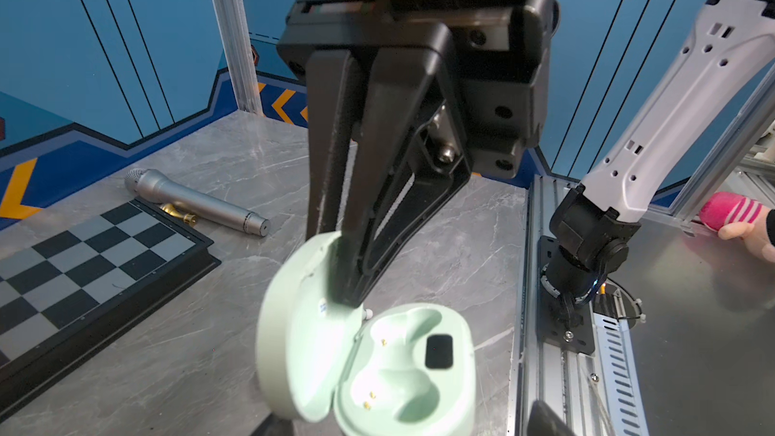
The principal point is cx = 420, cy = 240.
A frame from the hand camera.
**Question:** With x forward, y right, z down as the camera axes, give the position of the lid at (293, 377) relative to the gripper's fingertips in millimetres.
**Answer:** [-14, -28, -18]

